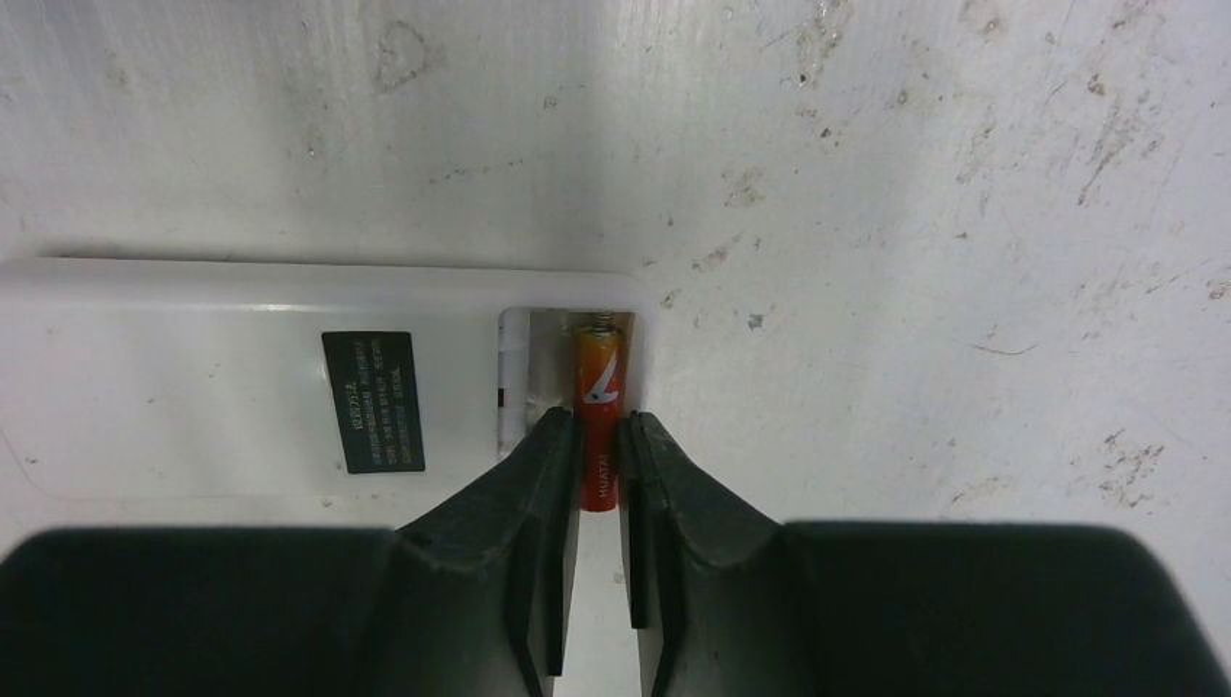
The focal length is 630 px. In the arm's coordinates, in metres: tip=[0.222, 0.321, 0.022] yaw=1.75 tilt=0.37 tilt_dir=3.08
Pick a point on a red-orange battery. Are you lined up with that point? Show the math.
Red-orange battery: pixel (600, 340)
Where the gripper would land: (598, 424)
Error right in the image ≈ 0.001 m
Error up in the image ≈ 0.025 m
Image right, in the arm's axes = (cos(yaw), sin(yaw)) = (cos(1.75), sin(1.75)) = (-0.178, 0.984)
Image up, in the arm's axes = (-sin(yaw), cos(yaw)) = (-0.984, -0.178)
Move = error right · image right + error up · image up = 0.001 · (-0.178, 0.984) + 0.025 · (-0.984, -0.178) = (-0.025, -0.003) m
Goal = tip + move = (0.222, 0.321) + (-0.025, -0.003) = (0.197, 0.318) m
Distance to move = √((-0.025)² + (-0.003)²) = 0.025 m
Lined up (within 0.02 m)? 0.025 ≥ 0.02, so no
